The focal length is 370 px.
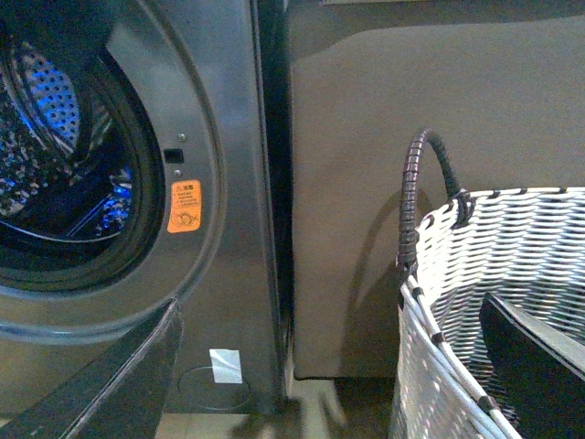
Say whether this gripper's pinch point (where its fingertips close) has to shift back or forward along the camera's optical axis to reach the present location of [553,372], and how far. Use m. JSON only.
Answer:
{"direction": "back", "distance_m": 0.026}

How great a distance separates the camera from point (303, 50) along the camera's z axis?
32.5 centimetres

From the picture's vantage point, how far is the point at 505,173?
37.5 cm

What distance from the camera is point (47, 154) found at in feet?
2.751

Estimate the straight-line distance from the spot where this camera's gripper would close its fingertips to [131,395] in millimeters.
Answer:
50

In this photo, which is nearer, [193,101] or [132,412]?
[132,412]

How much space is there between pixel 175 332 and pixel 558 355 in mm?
89

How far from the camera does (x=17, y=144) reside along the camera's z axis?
0.791m

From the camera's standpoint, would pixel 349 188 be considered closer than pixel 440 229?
No

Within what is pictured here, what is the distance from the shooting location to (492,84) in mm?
329

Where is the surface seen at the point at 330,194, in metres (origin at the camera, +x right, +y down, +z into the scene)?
(0.041, -0.032, 0.397)

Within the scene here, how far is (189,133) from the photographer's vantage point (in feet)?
1.144

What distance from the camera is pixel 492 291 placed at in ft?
1.462

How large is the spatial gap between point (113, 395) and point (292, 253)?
0.378 meters

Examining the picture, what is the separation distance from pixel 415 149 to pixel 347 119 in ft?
0.383

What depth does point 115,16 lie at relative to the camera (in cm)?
29.7

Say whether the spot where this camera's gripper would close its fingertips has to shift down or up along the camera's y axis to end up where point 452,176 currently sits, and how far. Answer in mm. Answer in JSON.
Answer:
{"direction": "up", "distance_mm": 65}

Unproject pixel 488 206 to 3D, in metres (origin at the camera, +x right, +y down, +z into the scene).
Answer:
(0.199, -0.018, 0.367)

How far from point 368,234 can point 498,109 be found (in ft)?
0.589

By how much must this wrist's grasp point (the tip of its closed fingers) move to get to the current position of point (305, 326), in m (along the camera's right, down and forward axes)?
(0.010, 0.120, 0.407)

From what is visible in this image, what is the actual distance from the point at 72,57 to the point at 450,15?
33.2 centimetres

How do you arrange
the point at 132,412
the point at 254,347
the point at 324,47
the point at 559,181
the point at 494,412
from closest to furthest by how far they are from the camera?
the point at 132,412 → the point at 494,412 → the point at 324,47 → the point at 559,181 → the point at 254,347

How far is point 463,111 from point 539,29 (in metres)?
0.083

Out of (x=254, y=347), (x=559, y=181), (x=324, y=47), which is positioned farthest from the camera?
(x=254, y=347)

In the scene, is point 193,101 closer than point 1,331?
Yes

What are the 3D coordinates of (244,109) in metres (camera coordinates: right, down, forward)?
(-0.044, -0.104, 0.331)

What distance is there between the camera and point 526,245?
41.1 cm
